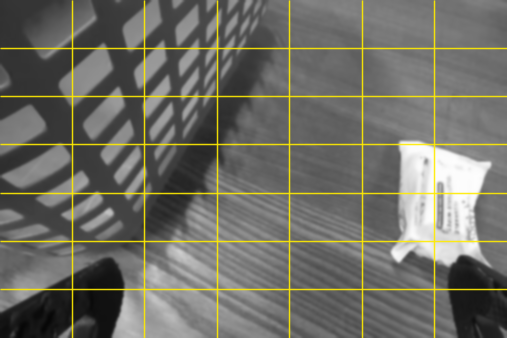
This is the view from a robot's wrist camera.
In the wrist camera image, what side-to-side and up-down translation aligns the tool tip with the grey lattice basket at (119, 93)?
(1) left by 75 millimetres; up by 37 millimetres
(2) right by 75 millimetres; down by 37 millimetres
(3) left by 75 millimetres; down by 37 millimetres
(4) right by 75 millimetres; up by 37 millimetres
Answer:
(1)
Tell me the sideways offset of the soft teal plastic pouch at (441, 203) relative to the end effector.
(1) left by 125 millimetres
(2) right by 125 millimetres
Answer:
(2)
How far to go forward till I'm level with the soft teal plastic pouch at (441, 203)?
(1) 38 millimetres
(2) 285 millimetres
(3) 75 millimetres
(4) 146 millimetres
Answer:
(4)
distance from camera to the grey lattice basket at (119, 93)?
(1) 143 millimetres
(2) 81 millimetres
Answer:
(1)
